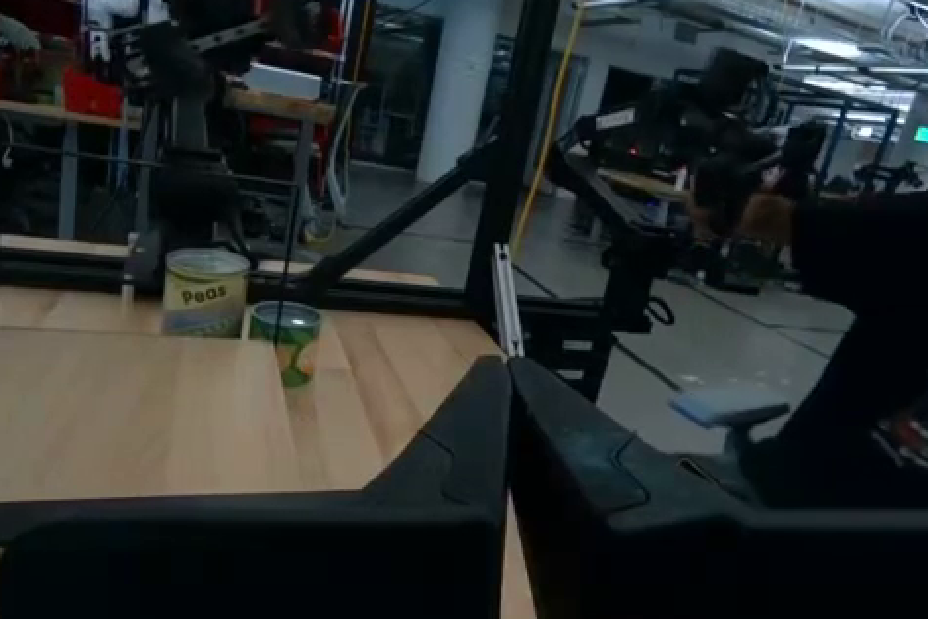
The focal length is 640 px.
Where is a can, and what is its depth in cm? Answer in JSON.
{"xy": [203, 274], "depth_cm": 53.0}
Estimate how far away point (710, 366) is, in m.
3.805
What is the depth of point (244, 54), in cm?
56.6
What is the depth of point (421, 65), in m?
5.109
